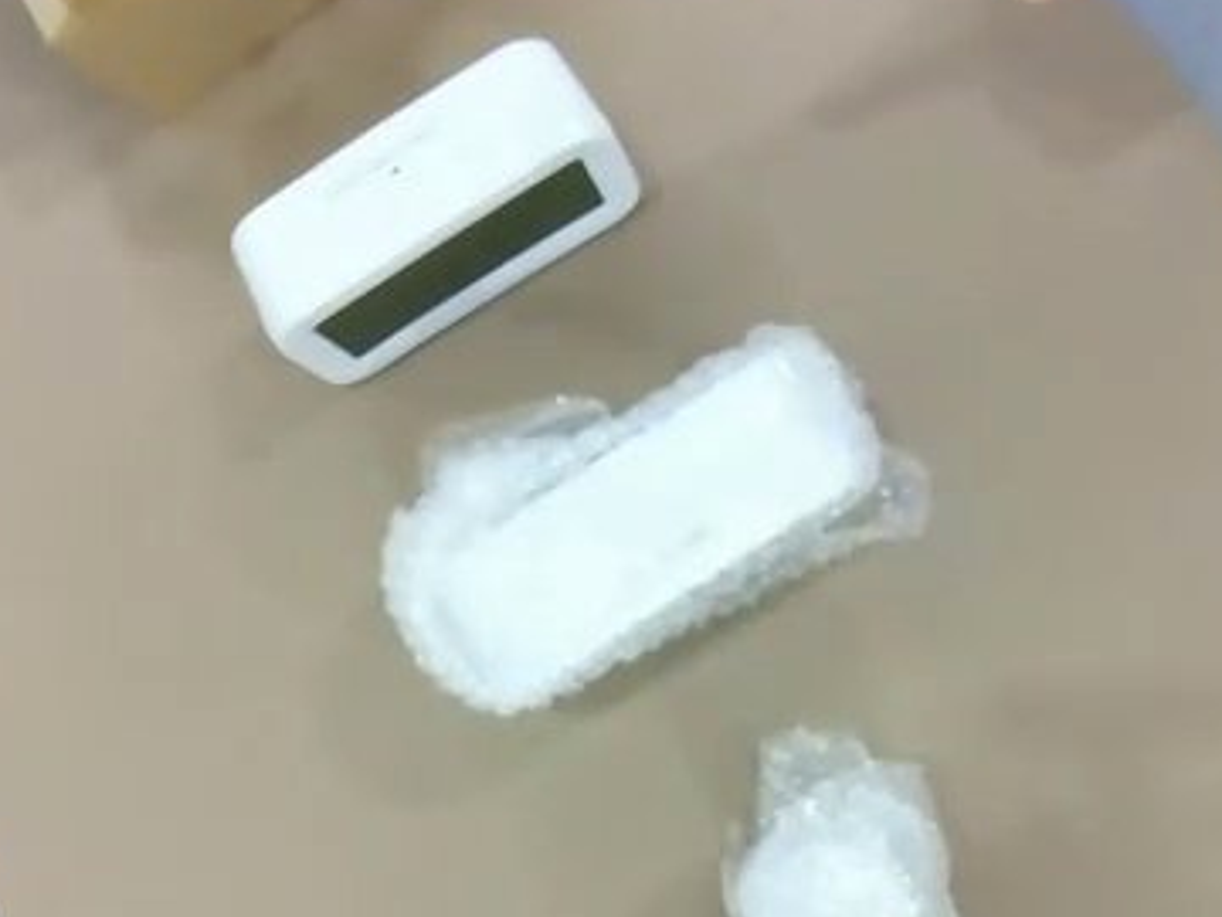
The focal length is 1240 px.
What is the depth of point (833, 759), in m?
0.409
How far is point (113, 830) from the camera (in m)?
0.488
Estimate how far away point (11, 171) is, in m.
0.520
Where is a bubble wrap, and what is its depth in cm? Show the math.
Location: (575, 534)
Endpoints: (395, 616), (864, 399)
Size in pixels = sqrt((864 - 395)^2 + (616 - 399)^2) = 517 px
Physical size: about 15.4 cm
Depth = focal length * physical size / size in pixels = 1240 * 15.4 / 517 = 36.9 cm
